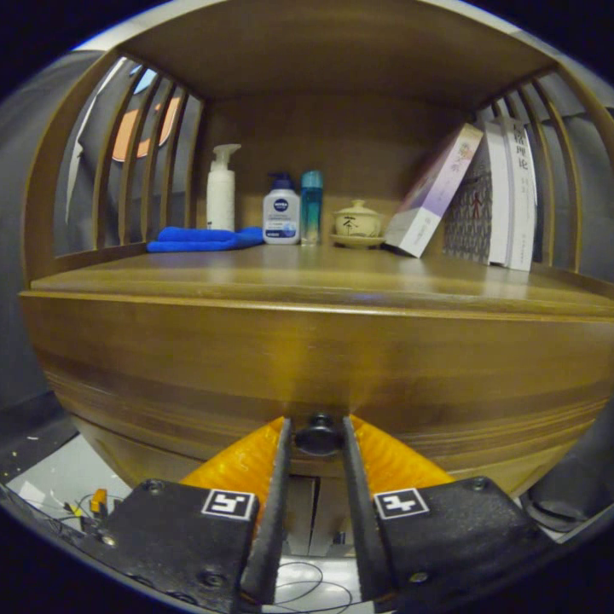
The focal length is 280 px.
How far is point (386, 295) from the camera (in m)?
0.126
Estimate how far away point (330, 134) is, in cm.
39.1
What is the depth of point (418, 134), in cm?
37.6
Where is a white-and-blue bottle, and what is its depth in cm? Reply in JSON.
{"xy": [281, 215], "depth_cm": 41.4}
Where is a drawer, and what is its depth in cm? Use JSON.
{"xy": [463, 384], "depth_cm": 12.9}
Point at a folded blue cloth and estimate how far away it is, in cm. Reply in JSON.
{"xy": [203, 240], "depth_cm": 32.9}
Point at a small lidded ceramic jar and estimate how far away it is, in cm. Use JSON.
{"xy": [358, 222], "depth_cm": 37.3}
